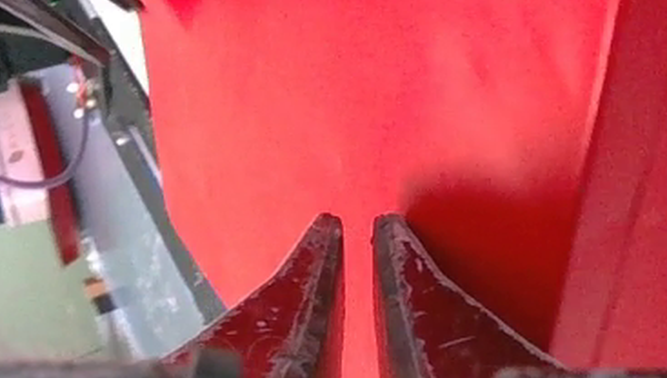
1. How far off is point (x=209, y=184) from point (x=264, y=368) in cm? No need to be exact. Digits only.
18
2. Tell me the distance between the camera and point (x=209, y=184). Measure in cm. No need to be exact. Digits only.
26
3. what's the real distance point (x=268, y=258) to point (x=364, y=353)
Measure in cm. No need to be exact. Digits only.
6
4. In this image, is point (x=268, y=258) over 10 centimeters away from the camera? Return a boolean.
true
5. Which is farther away in this picture, point (x=264, y=368) or point (x=364, y=353)?
point (x=364, y=353)
6. Depth to point (x=249, y=326), please. Measure in cm. No need to be exact. Digits only.
9
7. Between point (x=249, y=326) and point (x=326, y=333), what's the distance in cm? No need to be exact. Digits only.
1
